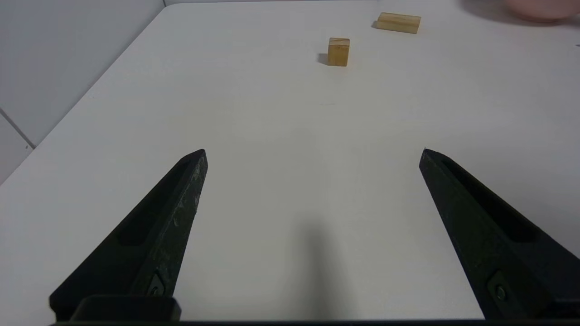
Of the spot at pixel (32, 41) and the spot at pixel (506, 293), the spot at pixel (506, 293) is higher.
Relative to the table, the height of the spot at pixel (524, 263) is 108 mm.
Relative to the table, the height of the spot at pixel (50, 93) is 22 mm.
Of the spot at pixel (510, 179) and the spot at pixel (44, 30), the spot at pixel (510, 179) is lower.
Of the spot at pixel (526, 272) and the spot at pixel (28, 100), the spot at pixel (28, 100) is lower.
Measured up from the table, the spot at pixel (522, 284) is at 104 mm.
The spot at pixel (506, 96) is 0 mm above the table.
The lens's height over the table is 175 mm.
